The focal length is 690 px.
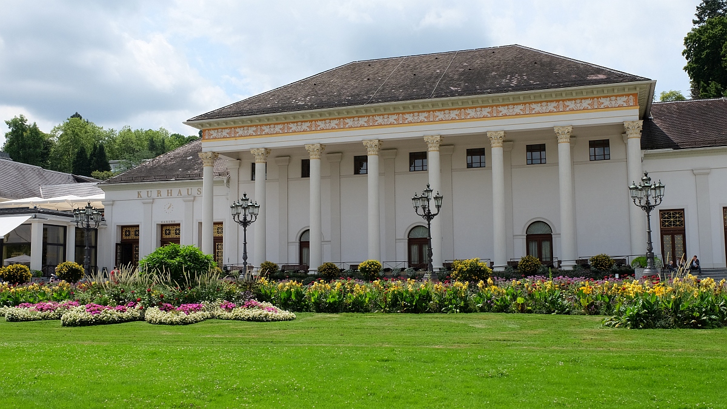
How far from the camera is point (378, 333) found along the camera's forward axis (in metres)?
15.9

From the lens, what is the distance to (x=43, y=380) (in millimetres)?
10570

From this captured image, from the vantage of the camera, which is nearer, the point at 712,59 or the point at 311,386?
the point at 311,386

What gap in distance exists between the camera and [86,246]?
98.5 feet

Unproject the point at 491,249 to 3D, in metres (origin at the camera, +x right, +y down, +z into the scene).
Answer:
(6.96, 2.44, 37.31)

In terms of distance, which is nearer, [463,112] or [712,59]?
[463,112]

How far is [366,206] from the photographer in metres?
39.5

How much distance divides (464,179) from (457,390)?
95.3 ft

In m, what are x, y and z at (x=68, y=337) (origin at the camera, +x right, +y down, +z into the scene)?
(-6.90, 3.12, 16.08)

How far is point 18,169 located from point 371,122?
1396 inches

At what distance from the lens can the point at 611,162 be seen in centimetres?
3581

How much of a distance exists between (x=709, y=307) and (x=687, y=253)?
19.8 meters

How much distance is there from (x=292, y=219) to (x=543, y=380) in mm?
31624

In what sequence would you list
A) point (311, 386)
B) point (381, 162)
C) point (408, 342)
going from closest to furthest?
point (311, 386)
point (408, 342)
point (381, 162)

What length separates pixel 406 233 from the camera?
38938mm

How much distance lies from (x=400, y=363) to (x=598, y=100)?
25.1 m

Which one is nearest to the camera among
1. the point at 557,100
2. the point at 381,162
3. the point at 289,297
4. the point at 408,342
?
the point at 408,342

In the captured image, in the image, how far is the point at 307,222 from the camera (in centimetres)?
4047

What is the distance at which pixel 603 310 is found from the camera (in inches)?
749

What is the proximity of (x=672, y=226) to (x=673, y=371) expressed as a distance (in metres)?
26.8

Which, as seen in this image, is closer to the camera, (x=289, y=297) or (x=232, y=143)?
(x=289, y=297)

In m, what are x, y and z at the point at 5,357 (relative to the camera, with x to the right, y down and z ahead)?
(-6.43, 2.74, 12.33)

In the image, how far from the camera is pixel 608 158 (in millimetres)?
36031
